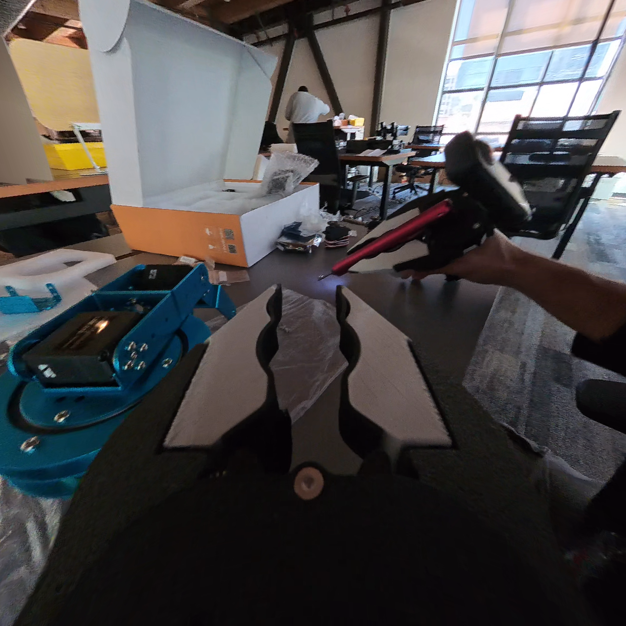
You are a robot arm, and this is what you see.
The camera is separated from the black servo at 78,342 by 138 mm.
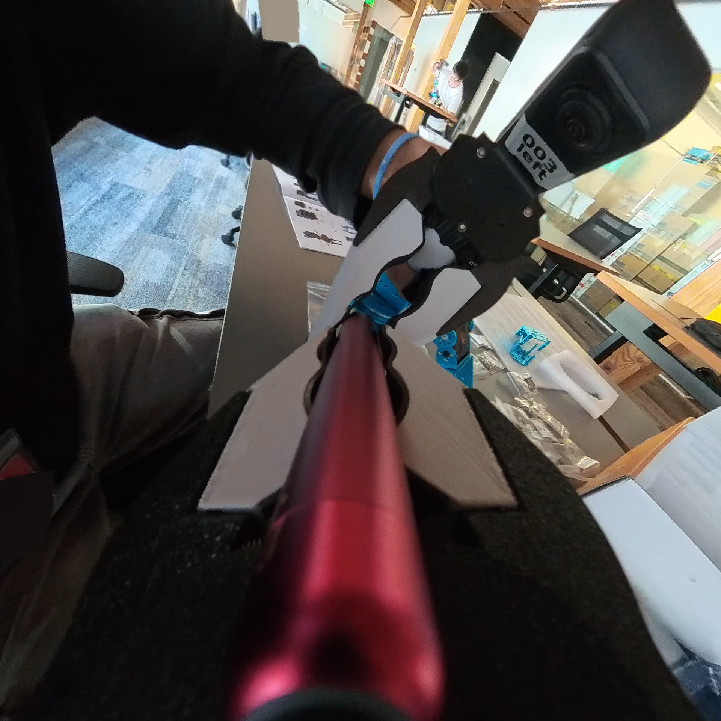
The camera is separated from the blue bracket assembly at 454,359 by 322 mm.
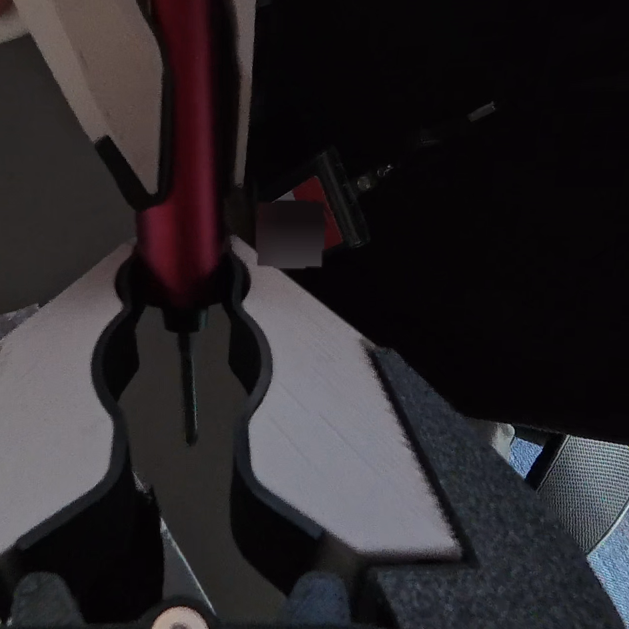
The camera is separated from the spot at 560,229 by 314 mm.
